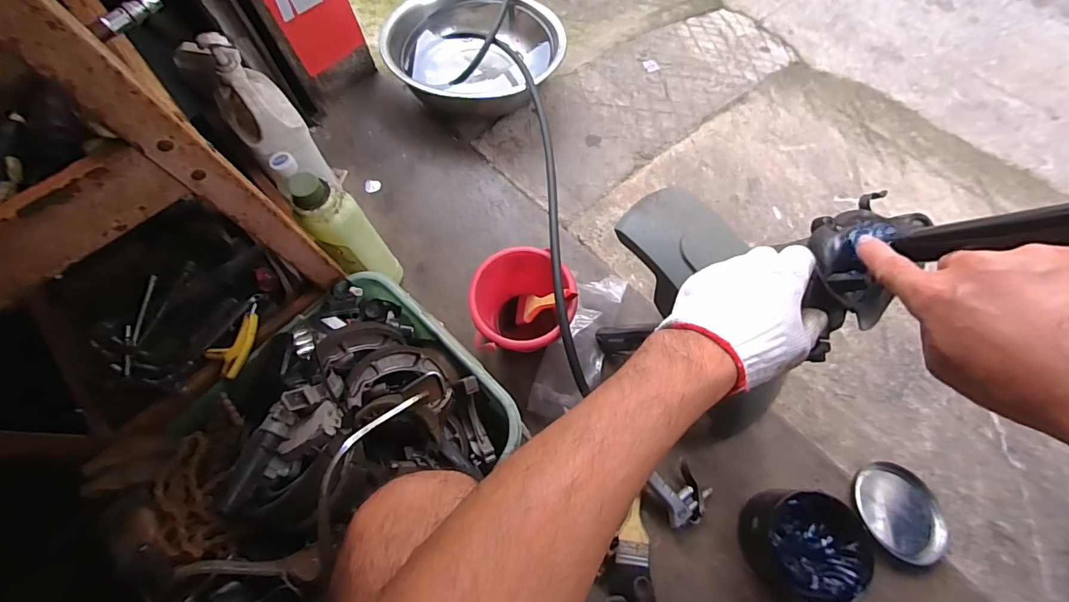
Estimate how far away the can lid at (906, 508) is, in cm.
62.9
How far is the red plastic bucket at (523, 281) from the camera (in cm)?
66.9
